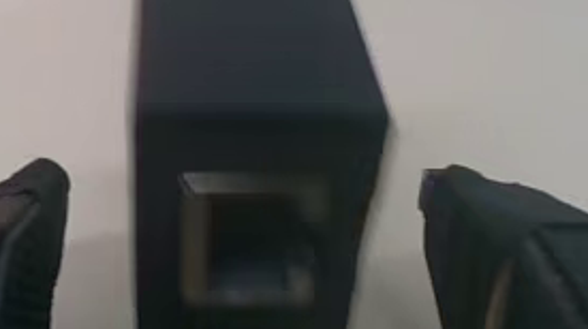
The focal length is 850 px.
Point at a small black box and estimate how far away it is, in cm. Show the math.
Pixel: (259, 107)
Opposite edges: (133, 185), (375, 185)
Span in pixels = 375 - 133 = 242 px
Physical span ≈ 2.2 cm
Depth = focal length × physical span / span in pixels = 850 × 2.2 / 242 = 7.7 cm
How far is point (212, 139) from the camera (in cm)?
7.5
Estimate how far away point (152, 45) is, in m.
0.081
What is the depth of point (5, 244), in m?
0.081
